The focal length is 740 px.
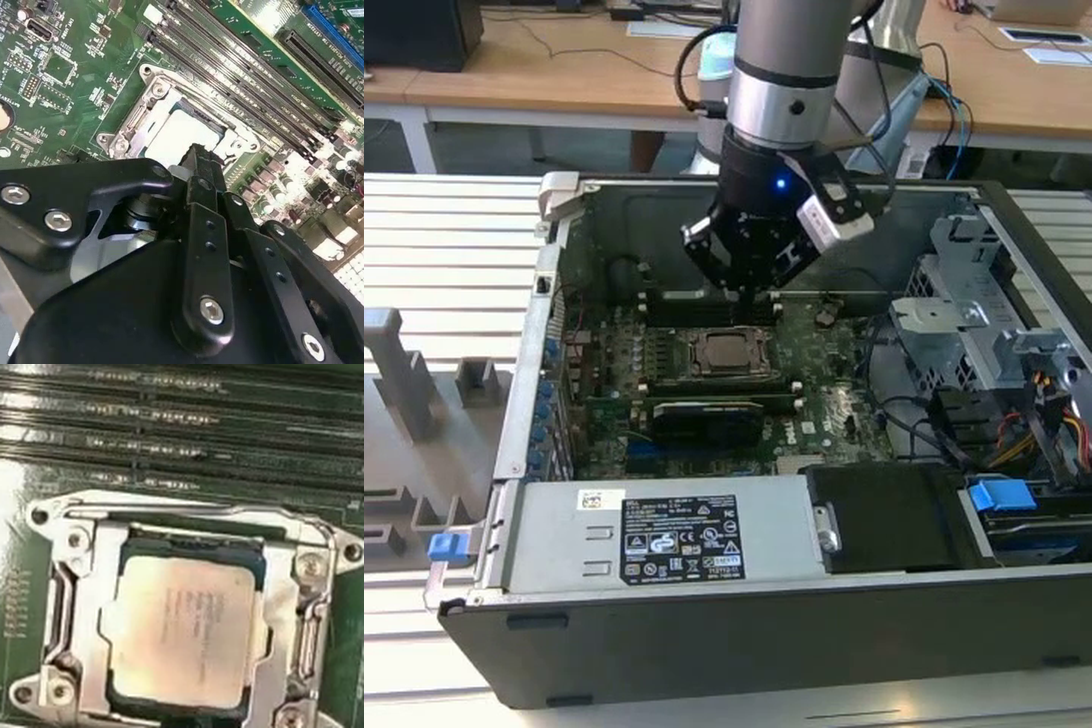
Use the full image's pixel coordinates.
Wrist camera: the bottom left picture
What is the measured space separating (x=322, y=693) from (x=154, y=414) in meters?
0.10

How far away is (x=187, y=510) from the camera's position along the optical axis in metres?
0.22

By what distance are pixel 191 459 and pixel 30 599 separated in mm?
65

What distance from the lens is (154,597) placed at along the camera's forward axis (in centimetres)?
21.7

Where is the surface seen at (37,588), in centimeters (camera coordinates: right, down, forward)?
(-4.4, 1.3, 22.5)

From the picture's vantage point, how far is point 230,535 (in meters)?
0.22

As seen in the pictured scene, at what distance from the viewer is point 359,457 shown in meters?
0.21

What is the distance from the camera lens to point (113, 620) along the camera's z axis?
219 millimetres

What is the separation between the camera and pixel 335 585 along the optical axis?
0.22 metres

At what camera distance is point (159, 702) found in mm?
223

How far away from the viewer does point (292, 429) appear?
213mm

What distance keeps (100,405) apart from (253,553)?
6.3cm

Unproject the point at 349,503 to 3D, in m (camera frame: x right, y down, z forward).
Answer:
(0.049, -0.013, 0.218)

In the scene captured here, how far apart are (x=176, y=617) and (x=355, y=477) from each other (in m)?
0.07

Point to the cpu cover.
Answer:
(309, 627)
